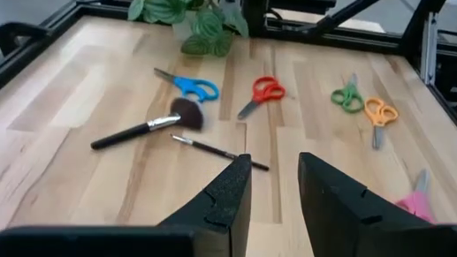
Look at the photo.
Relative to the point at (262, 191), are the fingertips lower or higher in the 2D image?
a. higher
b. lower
a. higher
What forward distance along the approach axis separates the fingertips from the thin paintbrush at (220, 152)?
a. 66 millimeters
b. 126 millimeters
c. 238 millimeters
c. 238 millimeters
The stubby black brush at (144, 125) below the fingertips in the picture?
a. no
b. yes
a. no
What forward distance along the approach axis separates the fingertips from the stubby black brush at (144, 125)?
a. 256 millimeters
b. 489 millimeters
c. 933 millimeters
a. 256 millimeters
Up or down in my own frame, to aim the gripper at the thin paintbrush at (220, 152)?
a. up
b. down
b. down
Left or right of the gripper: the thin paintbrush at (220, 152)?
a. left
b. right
a. left
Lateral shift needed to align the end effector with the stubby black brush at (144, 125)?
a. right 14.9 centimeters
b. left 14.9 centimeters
b. left 14.9 centimeters
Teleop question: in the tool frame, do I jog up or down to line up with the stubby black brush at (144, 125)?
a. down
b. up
a. down
